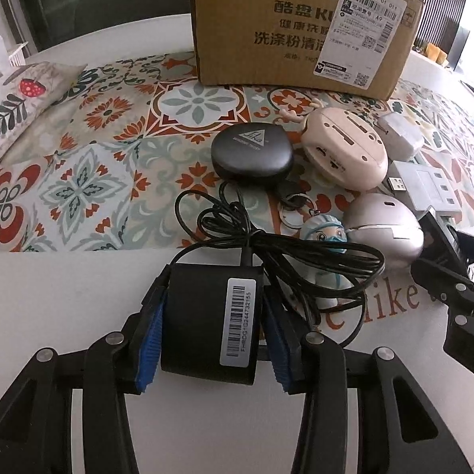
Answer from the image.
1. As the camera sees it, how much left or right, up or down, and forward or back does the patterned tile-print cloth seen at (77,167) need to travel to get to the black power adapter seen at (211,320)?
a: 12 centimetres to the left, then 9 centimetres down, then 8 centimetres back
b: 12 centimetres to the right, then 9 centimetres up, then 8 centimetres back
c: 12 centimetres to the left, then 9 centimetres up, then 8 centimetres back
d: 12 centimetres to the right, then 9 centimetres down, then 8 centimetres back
d
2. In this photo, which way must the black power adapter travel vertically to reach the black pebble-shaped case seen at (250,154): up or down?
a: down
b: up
b
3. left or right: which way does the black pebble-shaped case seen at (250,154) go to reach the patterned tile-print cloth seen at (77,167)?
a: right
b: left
b
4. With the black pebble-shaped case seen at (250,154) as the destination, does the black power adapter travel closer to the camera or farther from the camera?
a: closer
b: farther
b
